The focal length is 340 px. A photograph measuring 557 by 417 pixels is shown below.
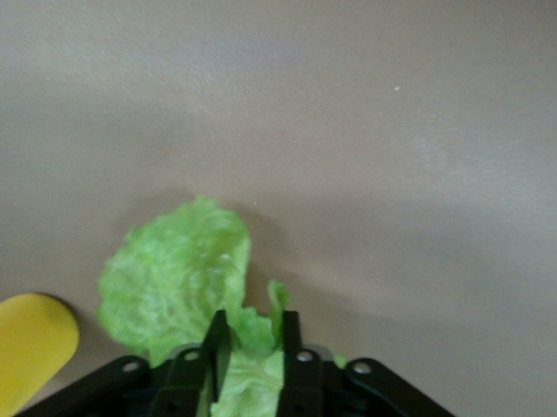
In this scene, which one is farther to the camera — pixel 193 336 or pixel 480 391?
pixel 480 391

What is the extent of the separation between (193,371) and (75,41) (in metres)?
0.152

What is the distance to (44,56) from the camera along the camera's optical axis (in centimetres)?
15.4

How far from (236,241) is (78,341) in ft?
0.361

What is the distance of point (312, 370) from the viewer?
110 mm

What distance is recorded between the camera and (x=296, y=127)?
0.159m

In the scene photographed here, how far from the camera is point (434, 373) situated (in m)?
0.181

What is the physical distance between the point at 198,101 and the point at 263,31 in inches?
1.69

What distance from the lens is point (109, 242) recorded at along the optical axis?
0.170m

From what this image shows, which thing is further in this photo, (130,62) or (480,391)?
(480,391)

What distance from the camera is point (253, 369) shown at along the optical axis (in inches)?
6.06

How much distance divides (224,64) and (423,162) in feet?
0.343

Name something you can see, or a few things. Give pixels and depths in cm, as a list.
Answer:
- leaf (173, 277): 15.3 cm

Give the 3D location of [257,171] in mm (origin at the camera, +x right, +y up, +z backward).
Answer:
(-11, 18, -163)

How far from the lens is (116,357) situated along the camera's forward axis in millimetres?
182

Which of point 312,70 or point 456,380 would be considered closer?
point 312,70

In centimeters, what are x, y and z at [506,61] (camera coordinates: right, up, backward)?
(10.3, 6.8, -15.3)

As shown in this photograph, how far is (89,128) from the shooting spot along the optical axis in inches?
6.30
